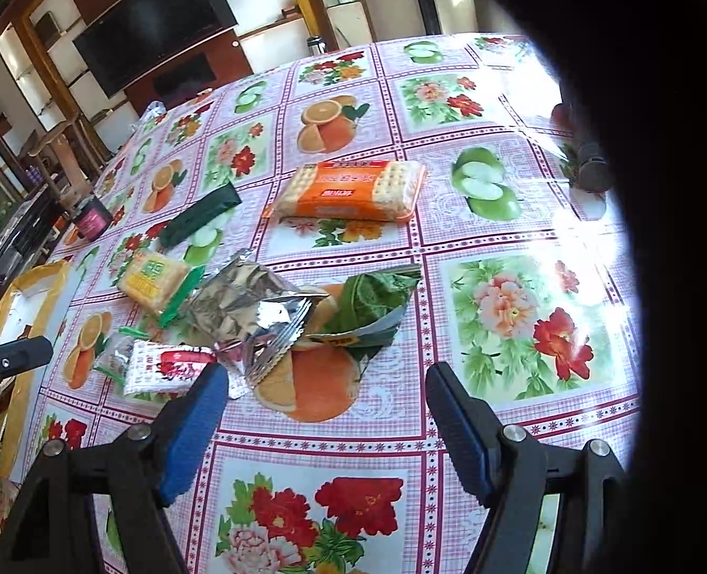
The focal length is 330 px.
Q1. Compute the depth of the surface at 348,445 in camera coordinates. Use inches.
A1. About 5.8in.

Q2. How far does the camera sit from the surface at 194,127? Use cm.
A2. About 40.2cm.

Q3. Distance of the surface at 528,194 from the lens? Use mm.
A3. About 218mm.

